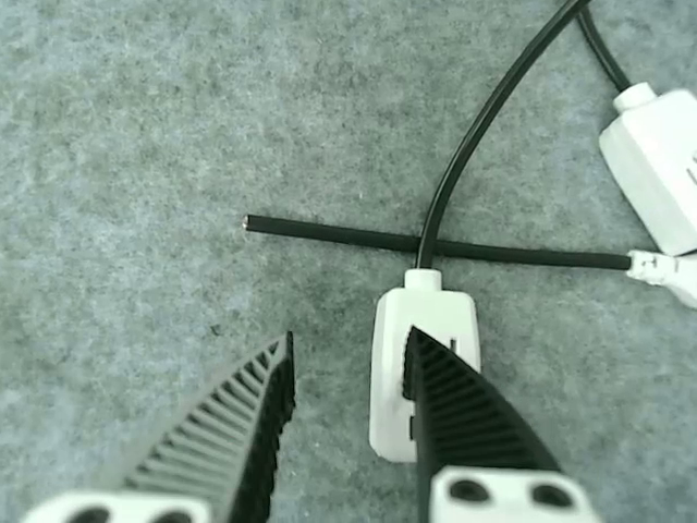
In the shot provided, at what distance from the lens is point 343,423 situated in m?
0.16

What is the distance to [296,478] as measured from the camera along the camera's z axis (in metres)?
0.15

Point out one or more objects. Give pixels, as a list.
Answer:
- white outlet socket (427,328)
- black cable (440,245)

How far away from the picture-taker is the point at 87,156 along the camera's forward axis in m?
0.16

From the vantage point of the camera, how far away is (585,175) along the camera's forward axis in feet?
0.57

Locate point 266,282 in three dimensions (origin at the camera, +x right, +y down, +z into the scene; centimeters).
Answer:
(-2.6, 0.7, 16.0)

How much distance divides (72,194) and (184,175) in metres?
0.04

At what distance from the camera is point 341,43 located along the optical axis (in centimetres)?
17.2

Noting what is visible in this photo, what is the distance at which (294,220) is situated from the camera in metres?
0.16

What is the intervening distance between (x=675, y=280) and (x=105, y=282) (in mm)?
186

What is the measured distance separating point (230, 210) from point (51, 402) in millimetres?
79

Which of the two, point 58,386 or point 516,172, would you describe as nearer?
point 58,386

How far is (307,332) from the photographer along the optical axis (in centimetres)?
15.9

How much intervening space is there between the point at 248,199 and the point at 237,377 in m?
0.08

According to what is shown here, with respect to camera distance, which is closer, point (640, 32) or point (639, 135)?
point (639, 135)

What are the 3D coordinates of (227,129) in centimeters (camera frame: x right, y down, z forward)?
(-4.0, -4.4, 16.5)

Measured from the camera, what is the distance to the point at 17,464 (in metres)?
0.15
